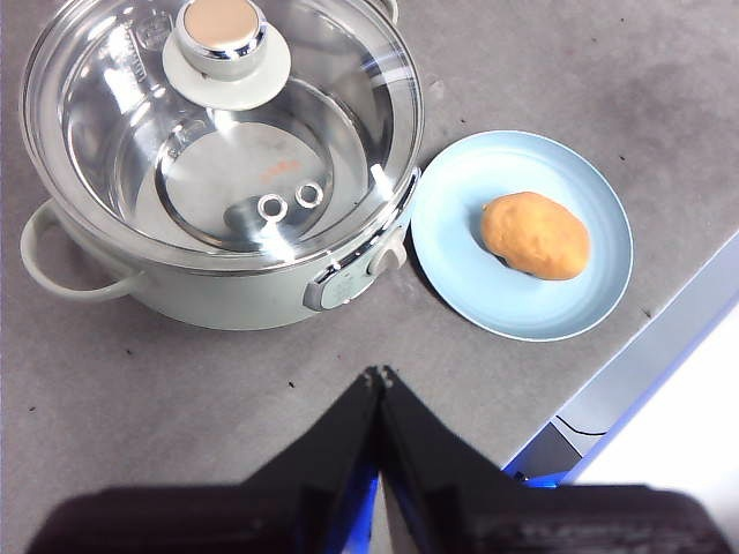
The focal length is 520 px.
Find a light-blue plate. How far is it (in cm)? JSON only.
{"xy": [455, 218], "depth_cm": 47.0}
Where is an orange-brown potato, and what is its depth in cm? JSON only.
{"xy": [534, 236], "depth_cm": 42.5}
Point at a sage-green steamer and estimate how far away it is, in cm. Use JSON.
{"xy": [218, 294], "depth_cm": 31.8}
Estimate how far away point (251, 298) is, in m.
0.325
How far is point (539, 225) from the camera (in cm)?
42.5
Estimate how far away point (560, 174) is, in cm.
49.8
